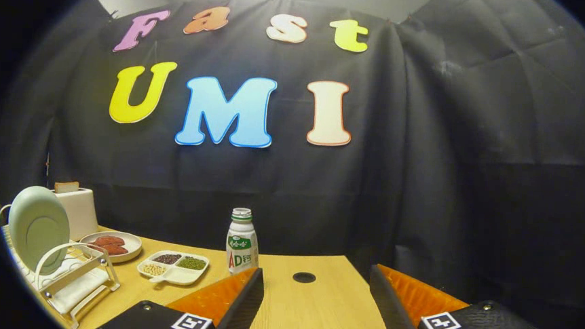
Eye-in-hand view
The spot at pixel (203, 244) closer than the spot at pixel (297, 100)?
Yes.
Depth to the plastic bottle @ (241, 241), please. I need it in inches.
It's roughly 15.4 inches from the lens.
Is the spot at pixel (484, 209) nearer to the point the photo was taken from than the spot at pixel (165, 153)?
Yes.
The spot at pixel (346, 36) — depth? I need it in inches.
37.2 inches, roughly.
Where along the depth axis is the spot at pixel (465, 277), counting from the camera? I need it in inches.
Close to 16.0 inches.
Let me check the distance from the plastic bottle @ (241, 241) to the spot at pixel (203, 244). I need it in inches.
About 16.6 inches.
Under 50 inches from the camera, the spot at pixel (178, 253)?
Yes.
